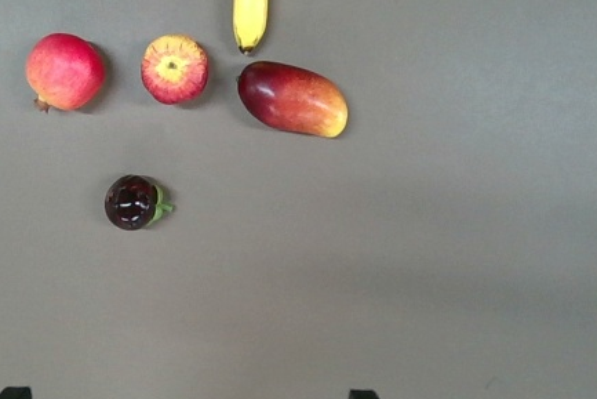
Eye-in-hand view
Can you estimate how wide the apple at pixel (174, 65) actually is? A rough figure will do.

7 cm.

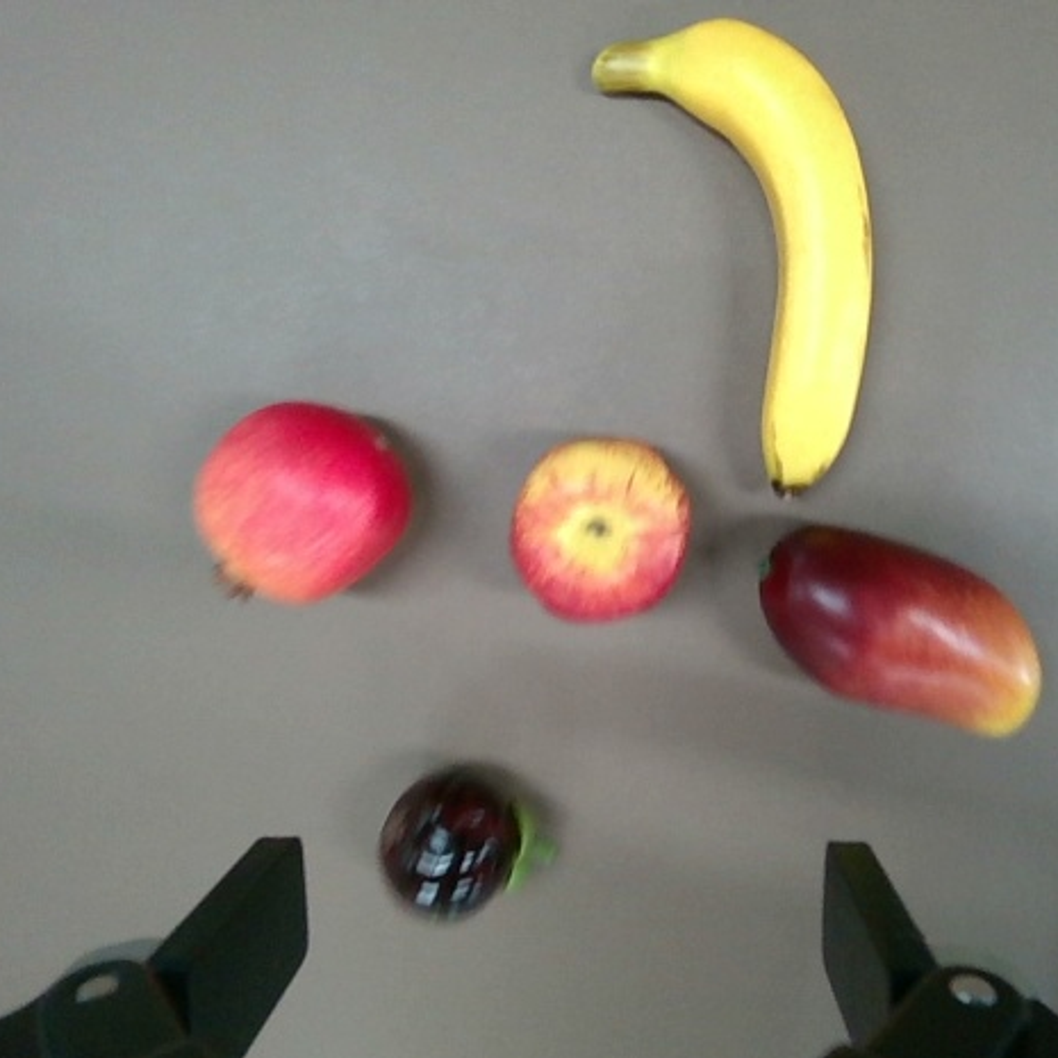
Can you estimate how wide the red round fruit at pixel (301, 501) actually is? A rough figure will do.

8 cm.

